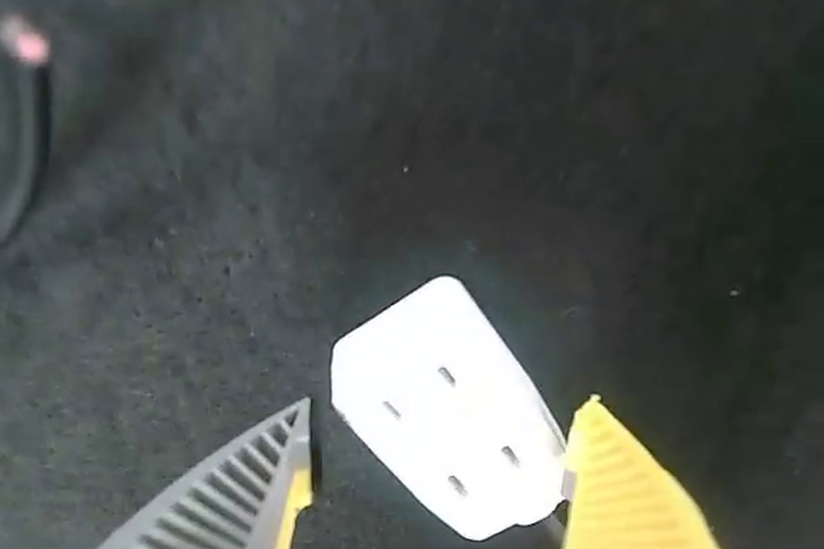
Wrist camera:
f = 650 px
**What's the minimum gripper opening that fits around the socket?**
1.2 inches

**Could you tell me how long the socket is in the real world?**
1.9 inches

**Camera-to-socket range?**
4.5 inches

